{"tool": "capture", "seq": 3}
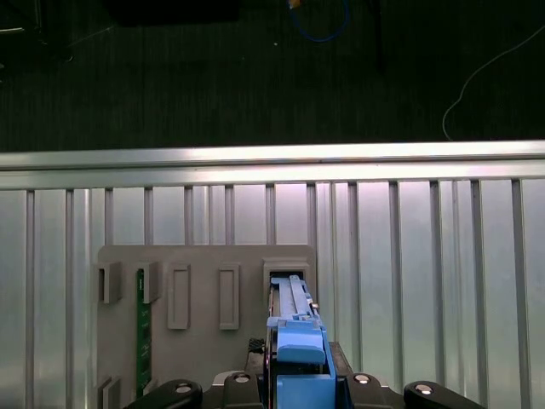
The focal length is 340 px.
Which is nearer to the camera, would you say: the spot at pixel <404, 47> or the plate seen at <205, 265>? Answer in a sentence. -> The plate seen at <205, 265> is in front.
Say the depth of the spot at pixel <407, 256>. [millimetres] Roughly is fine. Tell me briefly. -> 324 mm, roughly.
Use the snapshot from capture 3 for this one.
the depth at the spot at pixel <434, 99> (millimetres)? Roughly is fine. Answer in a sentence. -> It's about 1130 mm away.
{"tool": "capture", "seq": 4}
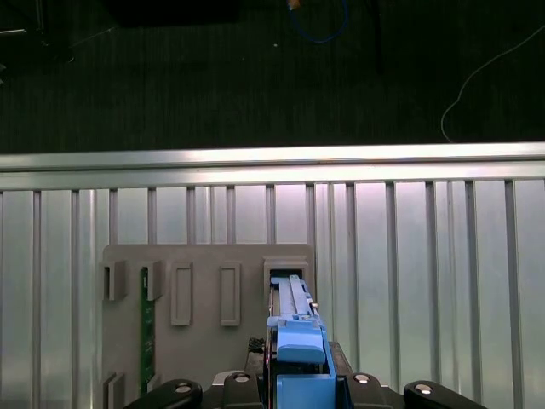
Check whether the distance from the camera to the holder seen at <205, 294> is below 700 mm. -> Yes
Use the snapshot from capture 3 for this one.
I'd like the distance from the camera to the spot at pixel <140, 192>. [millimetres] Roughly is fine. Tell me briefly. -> Around 328 mm.
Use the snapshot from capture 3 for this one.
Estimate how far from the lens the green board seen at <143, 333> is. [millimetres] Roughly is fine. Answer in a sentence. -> The green board seen at <143, 333> sits about 300 mm away.
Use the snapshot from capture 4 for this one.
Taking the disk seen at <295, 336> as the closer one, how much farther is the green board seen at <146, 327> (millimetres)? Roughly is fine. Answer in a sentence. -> I'd say 181 mm.
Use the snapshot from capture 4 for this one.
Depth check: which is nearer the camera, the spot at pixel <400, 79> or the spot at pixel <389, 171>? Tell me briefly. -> the spot at pixel <389, 171>
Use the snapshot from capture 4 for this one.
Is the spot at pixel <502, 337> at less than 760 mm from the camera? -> Yes
